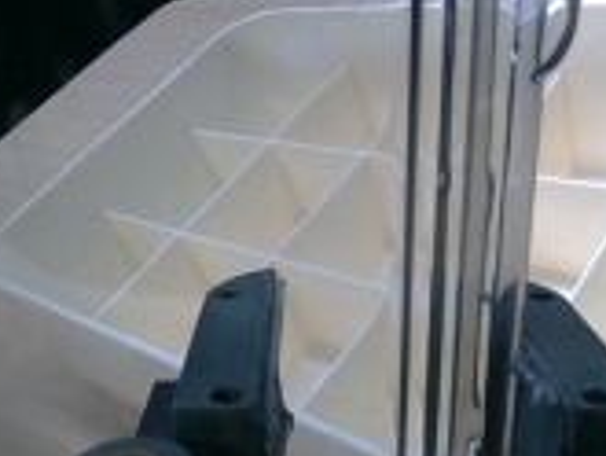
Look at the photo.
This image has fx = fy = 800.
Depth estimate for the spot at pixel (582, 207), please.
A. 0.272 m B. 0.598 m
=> A. 0.272 m
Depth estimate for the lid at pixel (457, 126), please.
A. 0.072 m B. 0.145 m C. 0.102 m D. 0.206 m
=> A. 0.072 m
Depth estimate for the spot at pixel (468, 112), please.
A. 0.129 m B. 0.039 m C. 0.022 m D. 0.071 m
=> D. 0.071 m
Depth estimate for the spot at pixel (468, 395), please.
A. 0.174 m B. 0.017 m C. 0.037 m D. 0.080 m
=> D. 0.080 m
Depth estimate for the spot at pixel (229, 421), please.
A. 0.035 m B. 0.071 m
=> B. 0.071 m
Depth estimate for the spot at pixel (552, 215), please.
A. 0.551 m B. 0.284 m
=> B. 0.284 m
